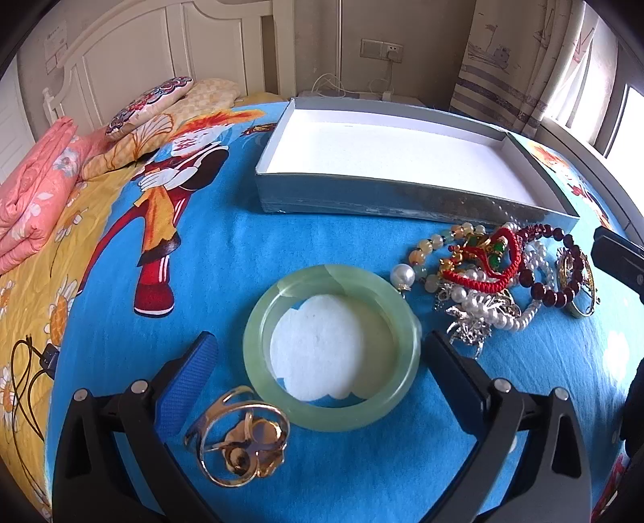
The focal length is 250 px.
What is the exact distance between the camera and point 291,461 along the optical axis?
82mm

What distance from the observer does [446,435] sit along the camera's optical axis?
0.085 m

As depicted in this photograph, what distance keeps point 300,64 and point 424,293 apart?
3.378 feet

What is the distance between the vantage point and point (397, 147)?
0.742ft

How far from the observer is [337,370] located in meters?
0.106

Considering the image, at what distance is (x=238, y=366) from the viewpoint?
10.8 cm

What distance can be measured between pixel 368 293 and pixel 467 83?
0.903 m

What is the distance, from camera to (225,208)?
0.172 meters

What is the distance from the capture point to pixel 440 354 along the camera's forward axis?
90 mm

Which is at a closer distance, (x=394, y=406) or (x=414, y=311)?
(x=394, y=406)

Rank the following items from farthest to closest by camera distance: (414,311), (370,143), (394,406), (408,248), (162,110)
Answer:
1. (162,110)
2. (370,143)
3. (408,248)
4. (414,311)
5. (394,406)

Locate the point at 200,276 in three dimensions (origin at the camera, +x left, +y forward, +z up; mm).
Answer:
(73, 137, -7)

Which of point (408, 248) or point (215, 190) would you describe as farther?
point (215, 190)

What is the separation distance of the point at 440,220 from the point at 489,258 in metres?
0.045

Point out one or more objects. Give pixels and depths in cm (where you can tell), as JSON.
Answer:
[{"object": "blue bedspread", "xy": [226, 257], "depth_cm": 14.6}, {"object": "green jade bangle", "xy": [331, 348]}, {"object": "gold ring", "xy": [239, 438]}]

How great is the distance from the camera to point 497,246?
0.430 feet

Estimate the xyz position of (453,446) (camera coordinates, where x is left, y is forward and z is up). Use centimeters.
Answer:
(-6.2, 8.1, -8.5)

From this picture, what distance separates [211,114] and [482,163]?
386 mm
